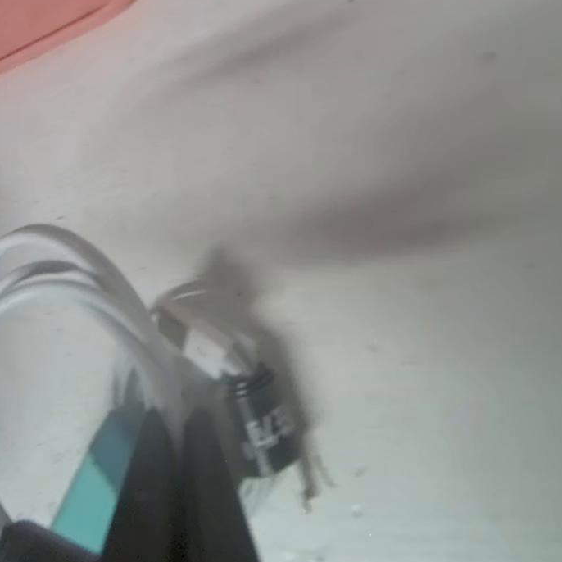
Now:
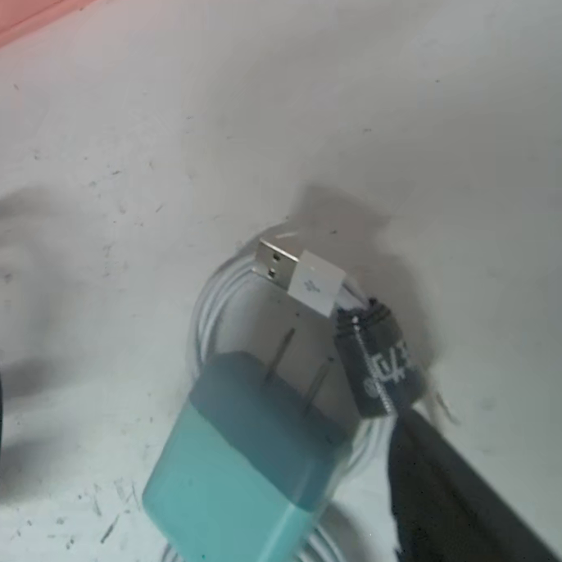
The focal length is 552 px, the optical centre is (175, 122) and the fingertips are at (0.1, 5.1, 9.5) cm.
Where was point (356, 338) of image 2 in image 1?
[241, 402]
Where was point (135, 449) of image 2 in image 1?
[65, 477]
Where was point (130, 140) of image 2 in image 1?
[73, 188]
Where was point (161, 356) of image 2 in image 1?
[89, 394]
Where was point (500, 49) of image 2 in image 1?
[391, 130]
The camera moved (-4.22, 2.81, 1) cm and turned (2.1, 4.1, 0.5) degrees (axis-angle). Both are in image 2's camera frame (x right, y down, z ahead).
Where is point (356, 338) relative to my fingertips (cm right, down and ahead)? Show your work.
In image 1: (241, 402)
Lens distortion: small
With the camera's turn undone = (241, 402) rotated by (-2.1, -4.1, -0.5) degrees = (205, 426)
Shift in x = 205 − 356 = -151 px
Pixels from centre = 205 − 175 = 30 px
Depth = (focal length × move right − pixels from centre × move ahead) ÷ shift = (552 × (-4.22) − 30 × 1) ÷ (-151) = (-2329.44 − 30) ÷ (-151) = -2359.44 ÷ (-151) = 15.6 cm
Right of the camera ≈ 5.1 cm
Down from the camera ≈ 5.7 cm
From the fingertips = (right, down, depth) − fingertips = (5.1, 5.7, 15.6) − (0.1, 5.1, 9.5) = (5.0, 0.6, 6.1) cm
Between the fingers? no
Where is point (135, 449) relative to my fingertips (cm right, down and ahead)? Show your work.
In image 1: (65, 477)
Lens distortion: small
With the camera's turn undone = (65, 477) rotated by (-2.1, -4.1, -0.5) degrees = (23, 514)
Shift in x = 23 − 135 = -112 px
Pixels from centre = 23 − 175 = -152 px
Depth = (focal length × move right − pixels from centre × move ahead) ÷ shift = (552 × (-4.22) − (-152) × 1) ÷ (-112) = (-2329.44 − (-152)) ÷ (-112) = -2177.44 ÷ (-112) = 19.4 cm
Right of the camera ≈ -1.4 cm
Down from the camera ≈ 10.7 cm
From the fingertips = (right, down, depth) − fingertips = (-1.4, 10.7, 19.4) − (0.1, 5.1, 9.5) = (-1.5, 5.6, 9.9) cm
Between the fingers? no
